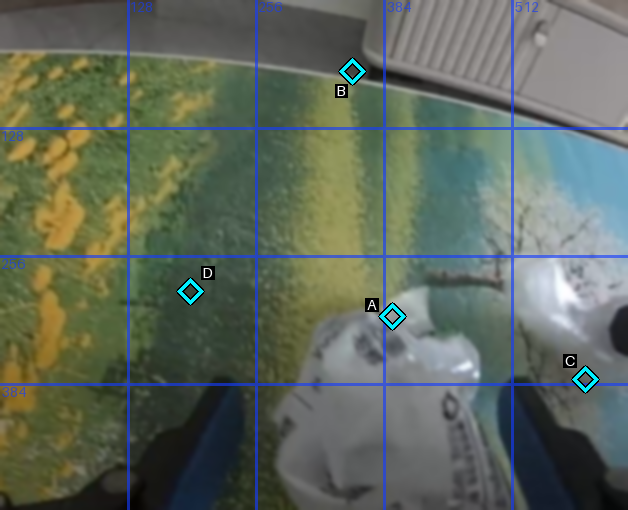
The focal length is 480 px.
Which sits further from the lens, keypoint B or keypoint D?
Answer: Keypoint B
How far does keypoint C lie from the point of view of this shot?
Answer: 6.1 inches
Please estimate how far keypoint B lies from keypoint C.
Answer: 43.6 inches
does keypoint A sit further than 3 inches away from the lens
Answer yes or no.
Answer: Yes
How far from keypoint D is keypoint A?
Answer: 2.7 inches
